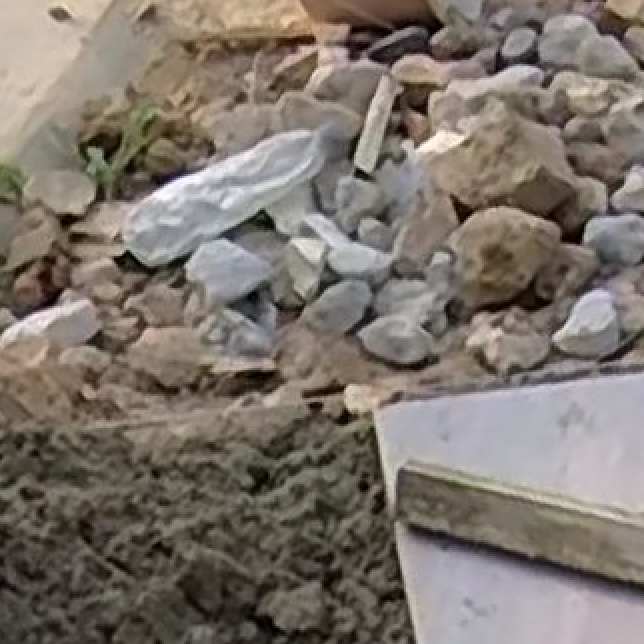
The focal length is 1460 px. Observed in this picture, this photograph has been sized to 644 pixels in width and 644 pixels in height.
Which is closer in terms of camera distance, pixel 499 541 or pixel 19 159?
pixel 499 541

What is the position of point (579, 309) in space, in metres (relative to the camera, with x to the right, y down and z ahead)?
(0.196, -0.011, 1.133)

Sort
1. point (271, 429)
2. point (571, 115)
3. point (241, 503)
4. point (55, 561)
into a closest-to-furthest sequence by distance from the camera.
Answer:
point (55, 561) → point (241, 503) → point (271, 429) → point (571, 115)

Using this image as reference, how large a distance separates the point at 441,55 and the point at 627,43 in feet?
0.66

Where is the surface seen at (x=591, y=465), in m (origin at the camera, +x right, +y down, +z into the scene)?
(0.166, 0.088, 0.930)

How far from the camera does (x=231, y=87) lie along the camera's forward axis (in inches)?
61.10

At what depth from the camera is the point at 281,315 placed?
1254mm

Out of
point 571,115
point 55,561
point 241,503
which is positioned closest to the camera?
point 55,561

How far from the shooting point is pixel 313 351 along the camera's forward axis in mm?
1183

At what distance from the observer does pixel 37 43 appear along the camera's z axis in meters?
1.61

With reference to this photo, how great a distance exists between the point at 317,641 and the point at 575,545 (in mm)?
155

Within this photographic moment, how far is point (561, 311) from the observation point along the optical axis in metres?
1.19

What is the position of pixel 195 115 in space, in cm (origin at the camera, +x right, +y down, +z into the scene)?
(-13.2, -21.6, 151.2)

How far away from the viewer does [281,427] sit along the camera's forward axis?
1.09m

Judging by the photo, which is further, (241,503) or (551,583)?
(241,503)

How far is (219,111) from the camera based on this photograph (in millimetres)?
1497

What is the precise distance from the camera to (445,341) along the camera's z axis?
1172mm

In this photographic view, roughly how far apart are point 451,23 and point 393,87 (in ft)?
0.38

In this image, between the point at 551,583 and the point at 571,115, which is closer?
the point at 551,583

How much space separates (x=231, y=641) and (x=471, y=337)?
1.285 ft

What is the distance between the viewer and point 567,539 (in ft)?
2.78

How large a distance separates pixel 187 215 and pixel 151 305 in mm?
92

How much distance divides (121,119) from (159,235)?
0.653 ft
